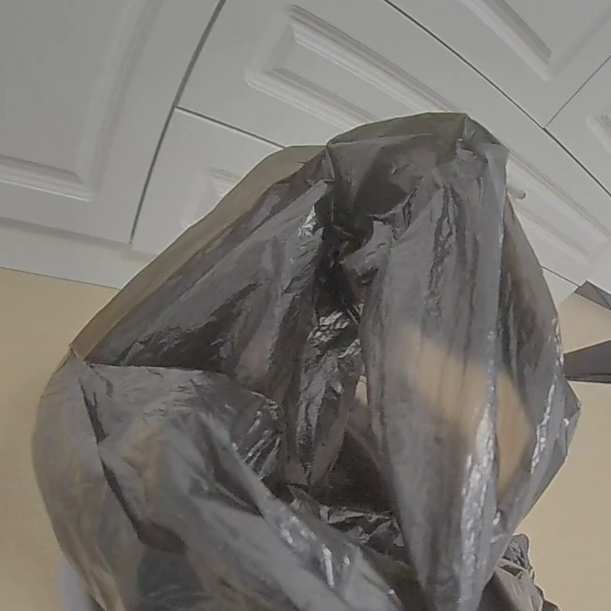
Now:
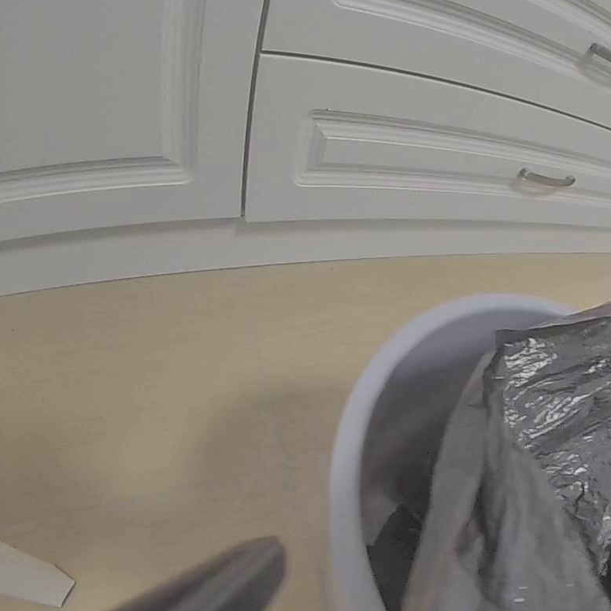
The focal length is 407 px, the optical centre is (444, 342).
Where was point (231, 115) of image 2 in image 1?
[138, 153]
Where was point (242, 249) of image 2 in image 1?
[124, 273]
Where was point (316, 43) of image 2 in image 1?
[224, 111]
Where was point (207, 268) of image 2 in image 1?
[89, 282]
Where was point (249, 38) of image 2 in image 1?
[169, 92]
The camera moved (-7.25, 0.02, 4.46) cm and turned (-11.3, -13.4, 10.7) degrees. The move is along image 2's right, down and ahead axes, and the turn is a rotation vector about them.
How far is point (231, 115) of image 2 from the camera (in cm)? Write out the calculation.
In image 1: (138, 153)
Lens distortion: too large to triangulate
Depth by eye ~ 31.0 cm
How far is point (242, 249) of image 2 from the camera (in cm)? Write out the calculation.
In image 1: (124, 273)
Lens distortion: too large to triangulate
Depth by eye ~ 44.8 cm
